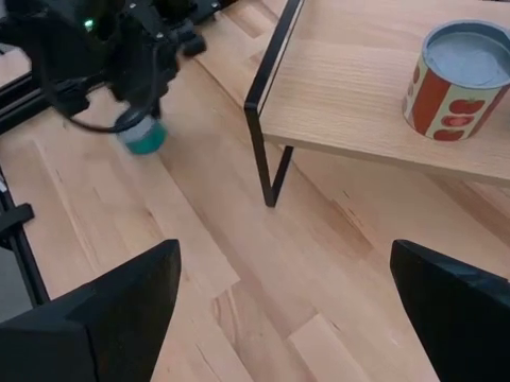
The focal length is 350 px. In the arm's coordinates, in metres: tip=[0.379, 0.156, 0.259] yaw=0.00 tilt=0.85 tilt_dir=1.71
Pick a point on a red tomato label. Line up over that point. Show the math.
Red tomato label: at (465, 107)
Going straight down, the gripper lands at: (312, 332)
Error right in the image ≈ 0.115 m
Error up in the image ≈ 0.122 m
Image right, in the arm's axes = (cos(yaw), sin(yaw)) = (cos(0.00), sin(0.00)) = (1.000, 0.000)
Image up, in the arm's axes = (-sin(yaw), cos(yaw)) = (0.000, 1.000)
Move = error right × image right + error up × image up = 0.115 × (1.000, 0.000) + 0.122 × (0.000, 1.000) = (0.115, 0.122) m
Goal = tip + move = (0.379, 0.156) + (0.115, 0.122) = (0.494, 0.278) m
Length of the move = √(0.115² + 0.122²) = 0.168 m
Lined up before the move (within 0.02 m)? 0.168 ≥ 0.02, so no
